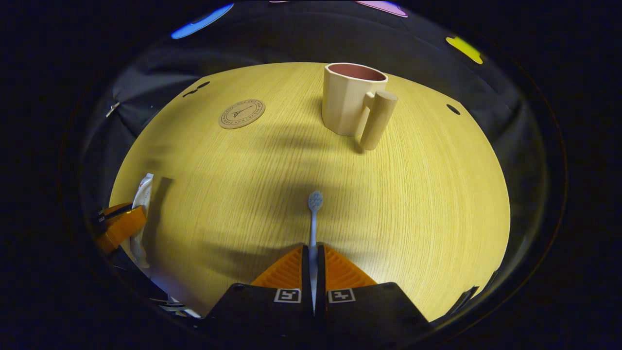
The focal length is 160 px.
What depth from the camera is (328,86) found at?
15.6 centimetres

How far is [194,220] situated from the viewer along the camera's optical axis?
154 millimetres

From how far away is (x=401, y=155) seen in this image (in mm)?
192

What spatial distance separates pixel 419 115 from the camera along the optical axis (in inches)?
9.42

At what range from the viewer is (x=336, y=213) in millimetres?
159

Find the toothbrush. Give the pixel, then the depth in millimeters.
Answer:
(314, 214), 155 millimeters

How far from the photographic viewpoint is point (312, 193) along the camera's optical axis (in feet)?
0.550

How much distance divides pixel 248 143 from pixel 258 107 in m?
0.101

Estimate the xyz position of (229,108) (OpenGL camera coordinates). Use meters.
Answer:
(-0.166, 0.163, -0.256)

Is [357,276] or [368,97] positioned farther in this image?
[368,97]

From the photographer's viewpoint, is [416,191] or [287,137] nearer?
[416,191]

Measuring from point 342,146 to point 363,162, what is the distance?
1.46 inches

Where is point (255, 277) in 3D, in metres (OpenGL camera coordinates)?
(-0.057, -0.116, -0.126)

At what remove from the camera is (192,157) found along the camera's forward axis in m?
0.204

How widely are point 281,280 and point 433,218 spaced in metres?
0.189

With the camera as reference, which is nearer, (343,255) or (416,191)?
(343,255)

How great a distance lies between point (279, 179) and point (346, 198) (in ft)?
0.262

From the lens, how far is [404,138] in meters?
0.208
